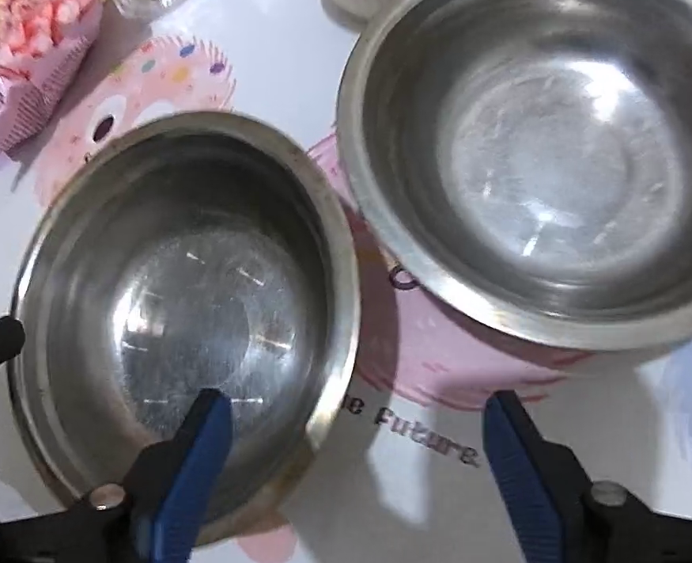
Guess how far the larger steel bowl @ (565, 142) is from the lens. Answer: The larger steel bowl @ (565, 142) sits about 20.2 cm away.
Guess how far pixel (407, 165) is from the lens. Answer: Pixel (407, 165) sits about 19.4 cm away.
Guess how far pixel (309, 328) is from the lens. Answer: Pixel (309, 328) sits about 20.5 cm away.
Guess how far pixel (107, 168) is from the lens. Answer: Pixel (107, 168) sits about 21.3 cm away.
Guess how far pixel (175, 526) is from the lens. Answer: Pixel (175, 526) sits about 7.6 cm away.
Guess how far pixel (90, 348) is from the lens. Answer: Pixel (90, 348) sits about 23.5 cm away.
